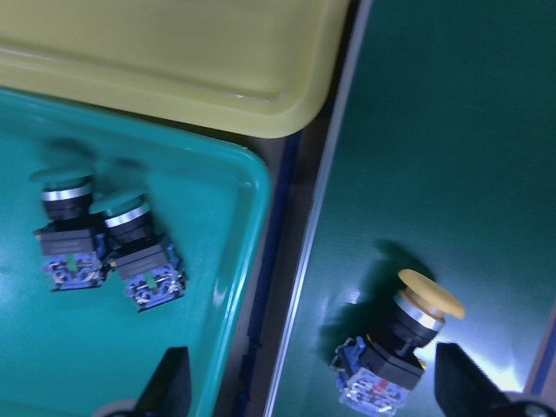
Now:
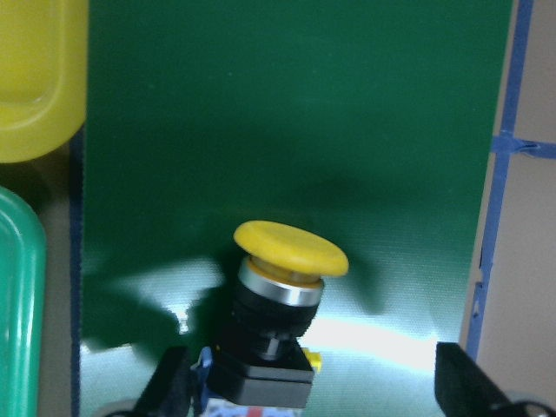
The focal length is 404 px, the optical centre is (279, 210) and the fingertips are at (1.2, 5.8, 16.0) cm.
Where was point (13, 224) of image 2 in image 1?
[256, 180]
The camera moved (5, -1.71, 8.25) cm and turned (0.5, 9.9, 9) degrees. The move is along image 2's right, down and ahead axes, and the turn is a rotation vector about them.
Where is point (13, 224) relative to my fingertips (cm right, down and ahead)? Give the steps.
Match in image 1: (256, 180)
Lens distortion: small
With the camera's turn undone = (256, 180) rotated by (-0.5, -9.9, -9) degrees = (181, 192)
Parallax in x = 181 − 13 = 168 px
Pixels from centre = 181 − 279 = -98 px
Depth = (focal length × move right − pixels from centre × move ahead) / parallax = (404 × 5 − (-98) × 8.25) / 168 = (2020 − (-808.5)) / 168 = 2828.5 / 168 = 16.8 cm
Right of the camera = (x − centre x) × depth / focal length = (13 − 279) × 16.8 / 404 = -11.1 cm
Down from the camera = (y − centre y) × depth / focal length = (224 − 210) × 16.8 / 404 = 0.6 cm
Offset = (right, down, depth) − fingertips = (-11.1, 0.6, 16.8) − (1.2, 5.8, 16.0) = (-12.3, -5.2, 0.8) cm
Between the fingers? no
